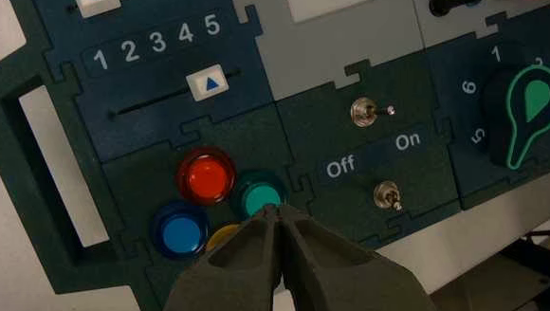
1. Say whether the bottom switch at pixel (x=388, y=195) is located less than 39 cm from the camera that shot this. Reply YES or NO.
YES
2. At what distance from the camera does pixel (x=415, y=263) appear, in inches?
about 14.6 in
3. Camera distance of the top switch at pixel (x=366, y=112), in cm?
about 24.8 cm
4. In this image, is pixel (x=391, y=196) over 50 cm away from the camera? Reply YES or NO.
NO
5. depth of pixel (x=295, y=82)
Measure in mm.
about 235 mm
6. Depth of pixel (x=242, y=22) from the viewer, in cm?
about 22.2 cm
